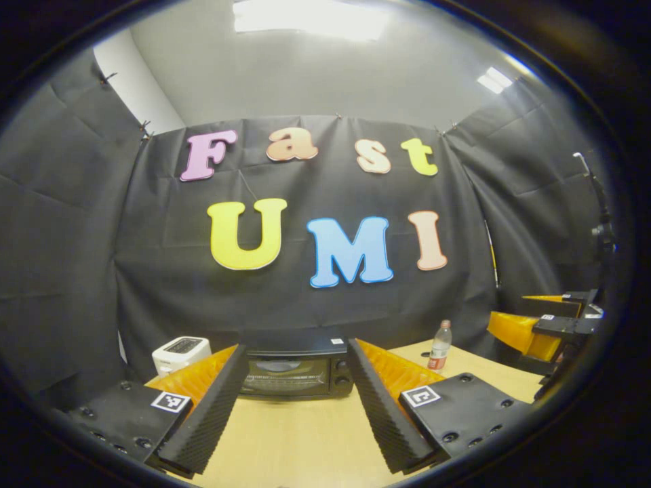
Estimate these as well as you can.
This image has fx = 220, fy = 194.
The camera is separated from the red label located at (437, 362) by 0.50m.
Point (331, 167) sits 1.00m from the camera.
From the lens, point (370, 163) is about 1.04m away.
